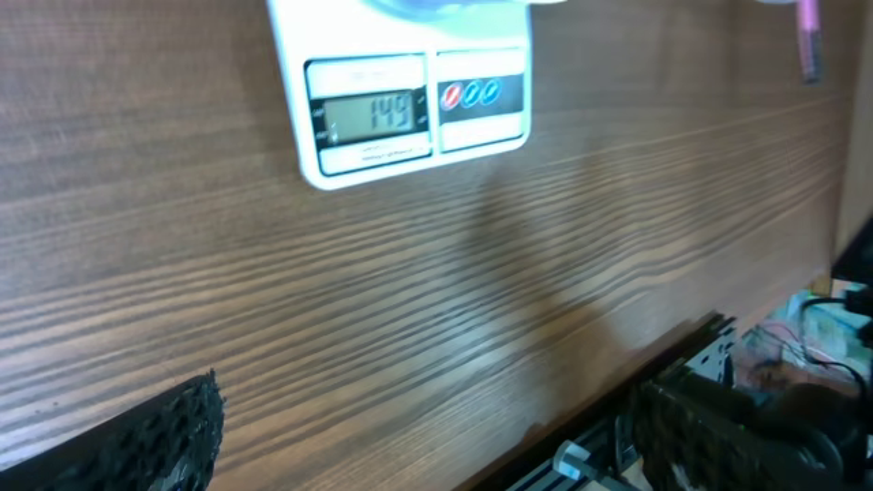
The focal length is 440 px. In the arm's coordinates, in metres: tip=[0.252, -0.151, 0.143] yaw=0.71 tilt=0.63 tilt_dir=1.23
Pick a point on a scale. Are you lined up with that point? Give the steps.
Scale: at (407, 68)
Going straight down, the gripper lands at: (271, 270)
Gap right in the picture: about 0.067 m
Gap up in the picture: about 0.104 m
Picture right, in the arm's axes = (cos(yaw), sin(yaw)) = (cos(0.71), sin(0.71)) = (0.758, 0.652)
Picture up, in the arm's axes = (-sin(yaw), cos(yaw)) = (-0.652, 0.758)
Move = gap right * picture right + gap up * picture up = 0.067 * (0.758, 0.652) + 0.104 * (-0.652, 0.758) = (-0.017, 0.123) m
Goal = tip + move = (0.252, -0.151) + (-0.017, 0.123) = (0.235, -0.028) m
Distance to move = sqrt((-0.017)^2 + 0.123^2) = 0.124 m
Lined up (within 0.02 m)? 0.124 >= 0.02, so no
